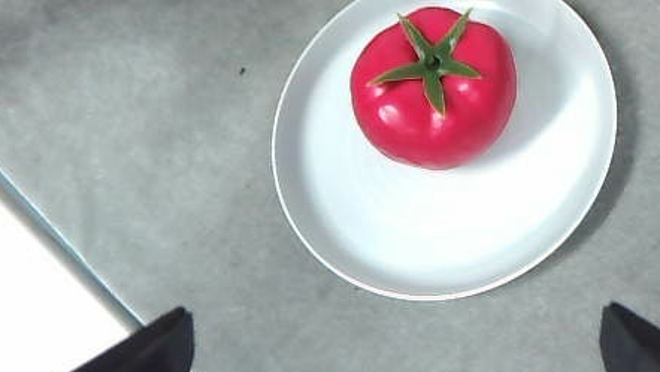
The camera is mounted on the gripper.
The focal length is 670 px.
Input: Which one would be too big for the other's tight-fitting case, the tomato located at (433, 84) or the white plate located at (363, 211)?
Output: the white plate
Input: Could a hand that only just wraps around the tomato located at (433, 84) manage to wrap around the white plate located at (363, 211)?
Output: no
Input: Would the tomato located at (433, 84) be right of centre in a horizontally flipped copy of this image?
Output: no
